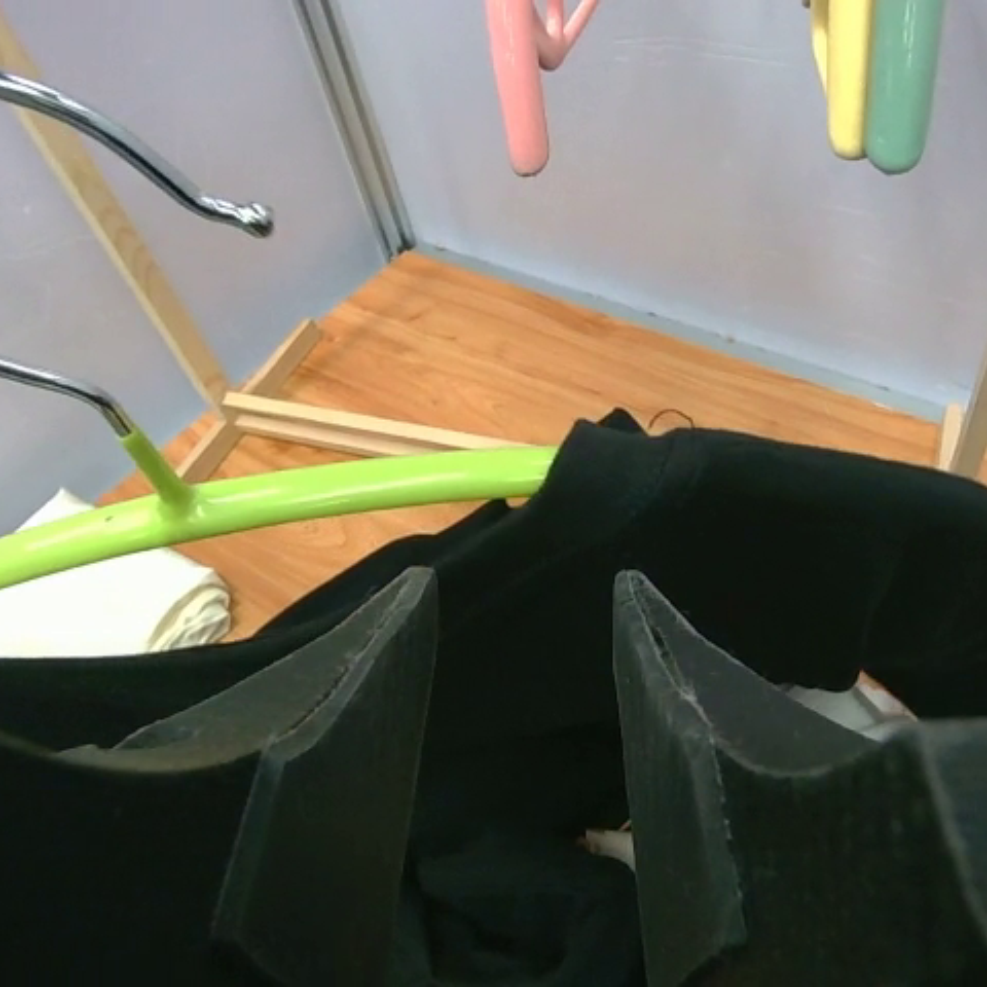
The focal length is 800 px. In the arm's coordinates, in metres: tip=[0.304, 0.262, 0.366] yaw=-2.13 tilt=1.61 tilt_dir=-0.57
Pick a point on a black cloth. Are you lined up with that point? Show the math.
Black cloth: at (831, 566)
Spot straight below the gripper: (605, 857)
Error right in the image ≈ 0.065 m
Error up in the image ≈ 0.023 m
Image right, in the arm's axes = (cos(yaw), sin(yaw)) = (cos(-2.13), sin(-2.13)) = (-0.531, -0.848)
Image up, in the arm's axes = (-sin(yaw), cos(yaw)) = (0.848, -0.531)
Move = error right * image right + error up * image up = 0.065 * (-0.531, -0.848) + 0.023 * (0.848, -0.531) = (-0.015, -0.067) m
Target = tip + move = (0.304, 0.262) + (-0.015, -0.067) = (0.289, 0.195) m
Distance to move = sqrt((-0.015)^2 + (-0.067)^2) = 0.069 m
Lined up (within 0.02 m)? 0.069 >= 0.02, so no
